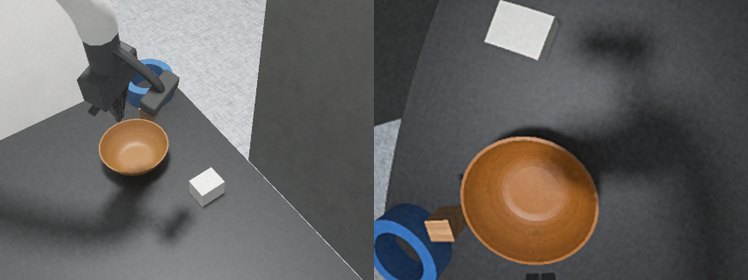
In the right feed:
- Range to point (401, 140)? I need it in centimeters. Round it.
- 31 centimeters.
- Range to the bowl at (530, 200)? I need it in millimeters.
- 305 millimeters.
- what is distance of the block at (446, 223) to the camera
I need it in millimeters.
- 283 millimeters.
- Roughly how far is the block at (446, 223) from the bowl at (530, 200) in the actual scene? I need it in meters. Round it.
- 0.09 meters.
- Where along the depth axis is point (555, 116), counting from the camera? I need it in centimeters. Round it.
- 29 centimeters.
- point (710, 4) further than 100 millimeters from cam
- Yes.
